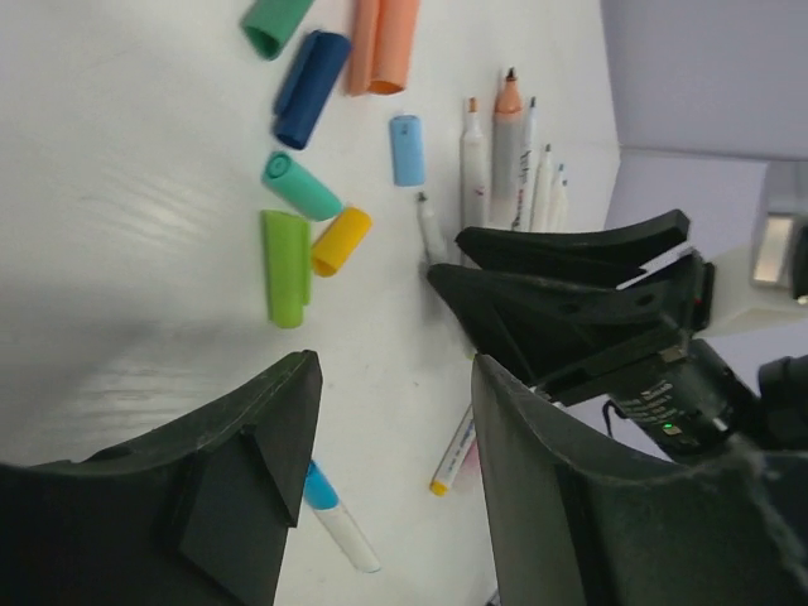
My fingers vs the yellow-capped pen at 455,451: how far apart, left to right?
right 1.5 in
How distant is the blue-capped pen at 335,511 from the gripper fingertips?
approx. 4.8 in
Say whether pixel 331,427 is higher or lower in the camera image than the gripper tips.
lower
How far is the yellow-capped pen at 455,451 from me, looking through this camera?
approx. 15.0 in
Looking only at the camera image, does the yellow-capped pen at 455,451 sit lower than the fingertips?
yes
